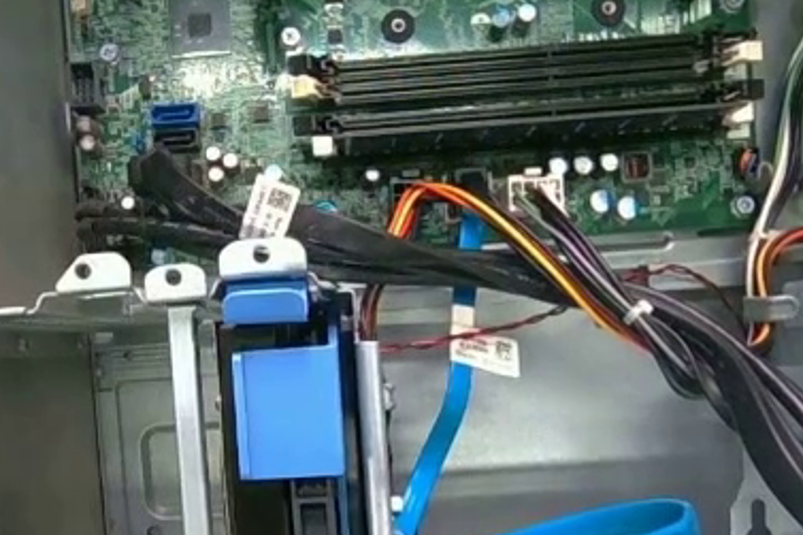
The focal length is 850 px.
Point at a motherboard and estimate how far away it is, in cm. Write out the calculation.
Position in the image: (363, 28)
Opposite edges: (71, 47), (757, 47)
Apparent size = 757 - 71 = 686 px
True size ≈ 23.9 cm
Depth = focal length · true size / apparent size = 850 · 23.9 / 686 = 29.6 cm
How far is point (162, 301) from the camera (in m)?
0.17
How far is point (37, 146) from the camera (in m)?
0.27
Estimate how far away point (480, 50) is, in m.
0.30
